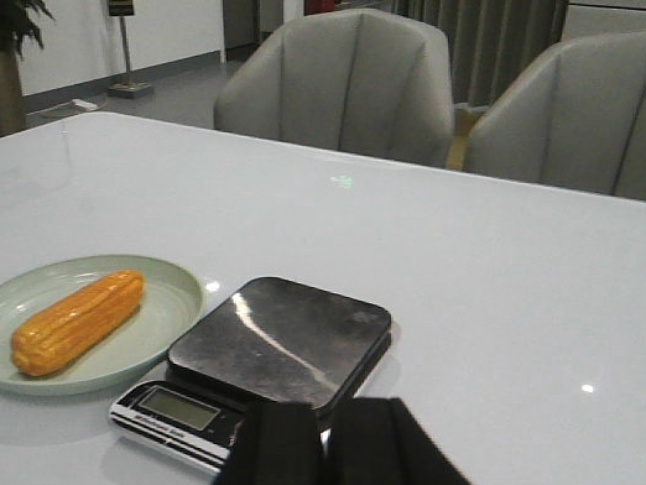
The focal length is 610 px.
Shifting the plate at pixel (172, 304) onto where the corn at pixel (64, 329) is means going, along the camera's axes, 63 millimetres left, 16 millimetres down and 85 millimetres back.
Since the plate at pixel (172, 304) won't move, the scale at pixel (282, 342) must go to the left in the image to meet it.
